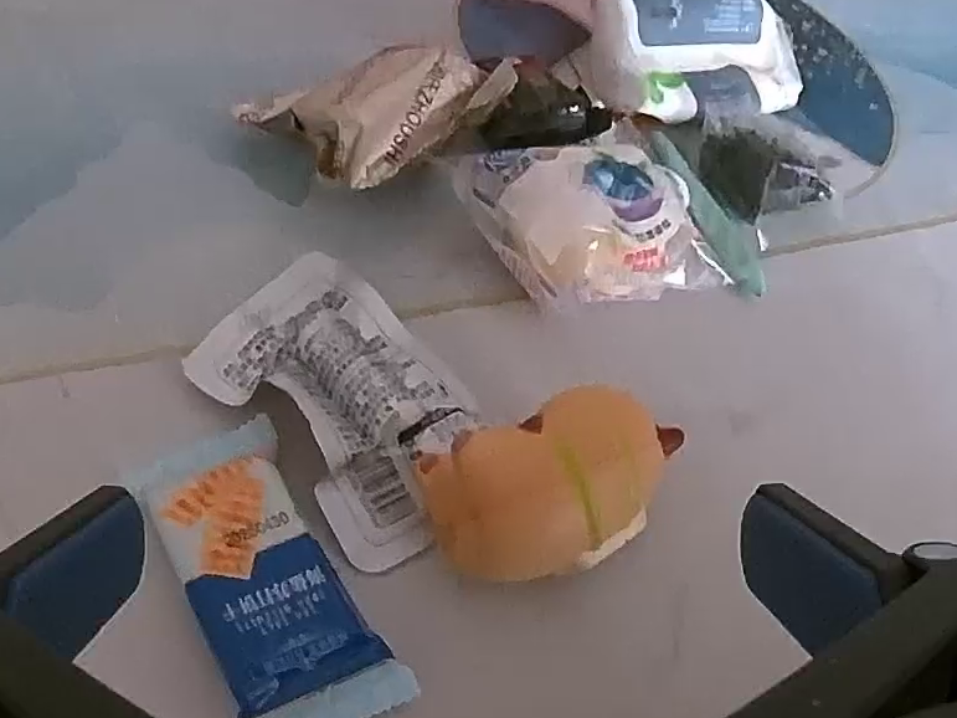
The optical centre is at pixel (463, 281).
Input: In the camera's frame, with x right, y down, z forward, what is the (x, y, z) position of the orange animal-shaped toy in centimeters?
Output: [2.9, 5.6, 24.1]
Input: Can you work out the 3D position of the blue-and-white snack packet relative to the camera? Please use x right, y down, z forward and give the numbers in centimeters.
Output: [-4.7, 8.4, 24.4]
Input: Assuming the axes x right, y down, z forward, what is the location of the gold wrapper in centimeters relative to the camera?
Output: [-2.3, -5.5, 33.2]
